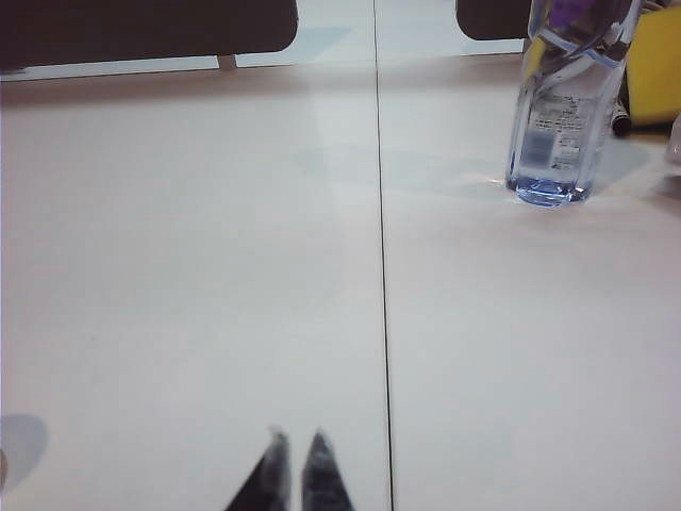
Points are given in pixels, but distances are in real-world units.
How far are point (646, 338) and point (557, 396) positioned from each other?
0.220 ft

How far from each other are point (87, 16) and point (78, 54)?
57 millimetres

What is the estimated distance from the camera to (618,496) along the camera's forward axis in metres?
0.193

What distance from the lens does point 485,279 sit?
0.299 meters

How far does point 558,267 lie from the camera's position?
0.303 m

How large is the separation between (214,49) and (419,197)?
40.6 cm

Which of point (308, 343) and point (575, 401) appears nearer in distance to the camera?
point (575, 401)

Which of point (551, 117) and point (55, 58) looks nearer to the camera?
point (551, 117)

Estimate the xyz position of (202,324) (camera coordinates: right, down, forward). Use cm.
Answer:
(-8.4, 4.1, 28.4)

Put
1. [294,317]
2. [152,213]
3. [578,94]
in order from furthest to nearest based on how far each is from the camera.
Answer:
[152,213] → [578,94] → [294,317]

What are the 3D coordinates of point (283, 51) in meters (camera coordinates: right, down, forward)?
(-0.092, -0.294, 0.706)

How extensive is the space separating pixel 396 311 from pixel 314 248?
3.24 inches

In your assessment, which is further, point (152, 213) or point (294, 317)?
point (152, 213)

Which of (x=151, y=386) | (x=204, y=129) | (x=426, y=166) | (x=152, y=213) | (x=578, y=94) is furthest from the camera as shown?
(x=204, y=129)

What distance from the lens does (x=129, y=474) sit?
0.702ft

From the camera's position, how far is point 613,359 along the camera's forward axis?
246 millimetres

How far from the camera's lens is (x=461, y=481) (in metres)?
0.202

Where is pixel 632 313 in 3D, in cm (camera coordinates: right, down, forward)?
(15.8, 3.3, 26.9)

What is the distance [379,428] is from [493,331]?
0.086 meters

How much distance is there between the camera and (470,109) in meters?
0.506

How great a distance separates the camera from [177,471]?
214mm

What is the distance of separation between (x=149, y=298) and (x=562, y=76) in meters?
0.297

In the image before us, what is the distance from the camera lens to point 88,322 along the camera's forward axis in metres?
0.291
